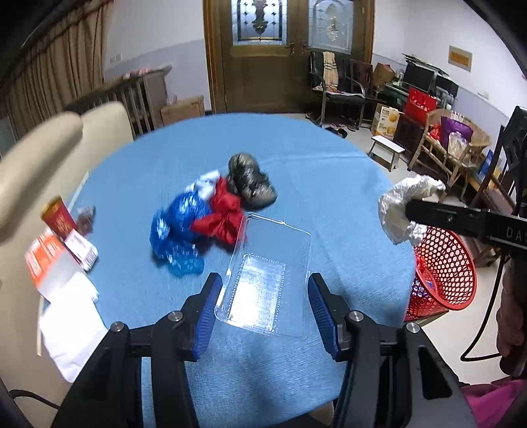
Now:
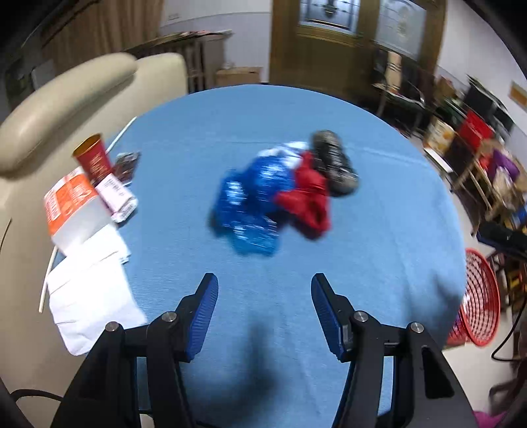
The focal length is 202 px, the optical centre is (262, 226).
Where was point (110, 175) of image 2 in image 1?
[74, 231]
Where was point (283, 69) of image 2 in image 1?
[223, 94]
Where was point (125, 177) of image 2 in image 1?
[86, 231]
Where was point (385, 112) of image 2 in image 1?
[327, 112]
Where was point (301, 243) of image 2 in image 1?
[225, 257]
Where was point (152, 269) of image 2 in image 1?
[116, 302]
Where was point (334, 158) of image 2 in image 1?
[248, 178]
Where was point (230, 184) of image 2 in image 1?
[158, 222]
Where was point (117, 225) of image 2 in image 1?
[85, 272]
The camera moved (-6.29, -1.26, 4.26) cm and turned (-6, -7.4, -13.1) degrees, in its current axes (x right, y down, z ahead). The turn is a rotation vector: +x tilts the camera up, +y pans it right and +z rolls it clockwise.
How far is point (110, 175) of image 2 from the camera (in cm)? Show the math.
Same point in image 1: (74, 231)
Lens distortion: too large to triangulate
Depth by eye ≈ 26.5 cm
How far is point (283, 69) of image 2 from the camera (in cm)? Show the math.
Same point in image 1: (223, 94)
Lens distortion: too large to triangulate
Depth by eye ≈ 189.7 cm
